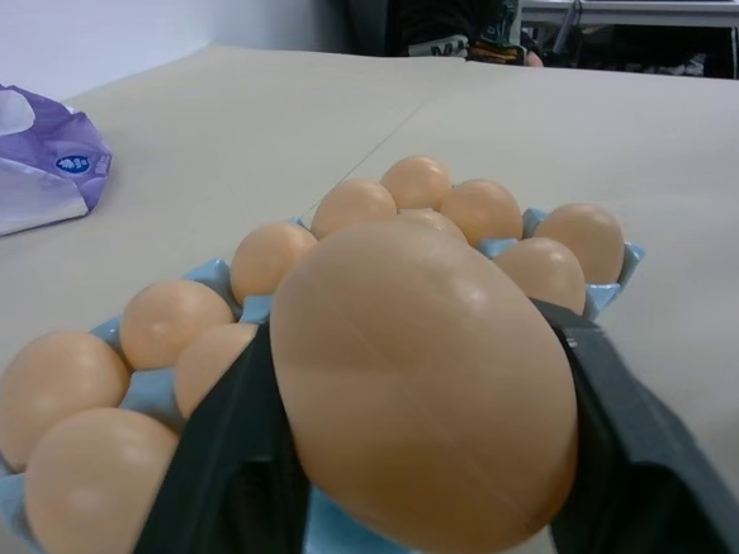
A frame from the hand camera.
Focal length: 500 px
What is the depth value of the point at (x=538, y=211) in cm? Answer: 23.2
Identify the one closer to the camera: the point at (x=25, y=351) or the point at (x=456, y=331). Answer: point at (x=456, y=331)
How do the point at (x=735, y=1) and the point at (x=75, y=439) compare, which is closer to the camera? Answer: point at (x=75, y=439)
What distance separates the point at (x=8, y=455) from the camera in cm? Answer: 15.0
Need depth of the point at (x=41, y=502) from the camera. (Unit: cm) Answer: 12.1
